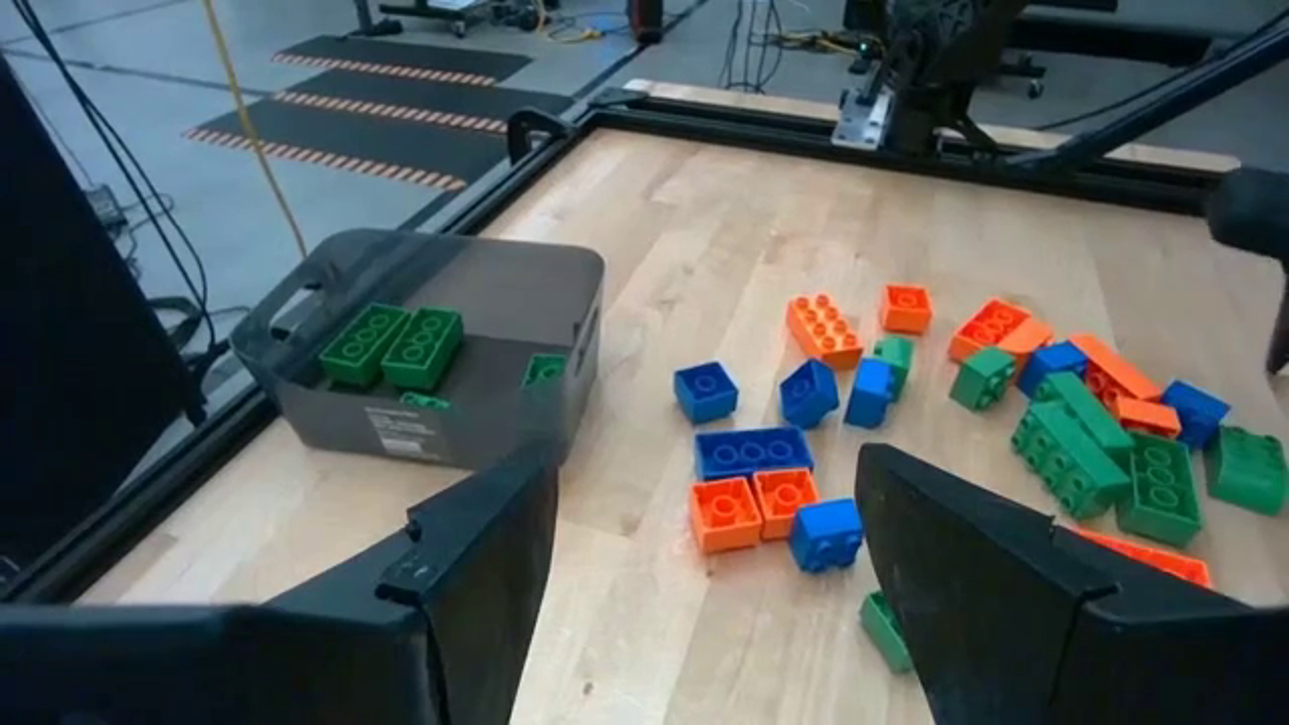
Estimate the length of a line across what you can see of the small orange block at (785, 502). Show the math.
Physical span: about 3.1 cm
Opposite edges: (761, 507), (816, 497)
Span in the image = sqrt((816 - 761)^2 + (507 - 497)^2) = 56 px
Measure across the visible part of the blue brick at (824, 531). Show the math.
Physical span: about 3.3 cm
Opposite edges: (819, 505), (831, 566)
Span in the image = sqrt((831 - 819)^2 + (566 - 505)^2) = 62 px
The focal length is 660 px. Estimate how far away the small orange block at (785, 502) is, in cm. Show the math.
Distance = focal length * physical span / span in the image = 660 * 3.1 / 56 = 36.5 cm
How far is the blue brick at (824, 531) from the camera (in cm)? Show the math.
Distance = focal length * physical span / span in the image = 660 * 3.3 / 62 = 35.1 cm
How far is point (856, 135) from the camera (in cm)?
71.8
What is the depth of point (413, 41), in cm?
368.6
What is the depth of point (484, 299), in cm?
47.2
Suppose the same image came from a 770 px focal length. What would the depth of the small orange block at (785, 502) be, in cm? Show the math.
Distance = focal length * physical span / span in the image = 770 * 3.1 / 56 = 42.6 cm
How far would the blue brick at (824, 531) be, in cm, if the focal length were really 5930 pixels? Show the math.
Distance = focal length * physical span / span in the image = 5930 * 3.3 / 62 = 315.6 cm
